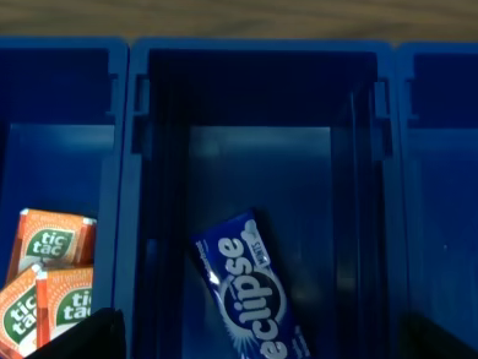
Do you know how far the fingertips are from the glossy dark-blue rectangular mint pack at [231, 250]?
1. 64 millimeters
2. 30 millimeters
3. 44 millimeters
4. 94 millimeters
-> 4
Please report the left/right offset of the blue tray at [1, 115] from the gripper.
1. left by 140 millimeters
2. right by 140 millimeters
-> 1
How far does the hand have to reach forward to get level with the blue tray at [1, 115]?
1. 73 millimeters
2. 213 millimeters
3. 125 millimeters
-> 3
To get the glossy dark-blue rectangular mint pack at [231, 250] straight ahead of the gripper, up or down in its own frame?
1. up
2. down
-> 2
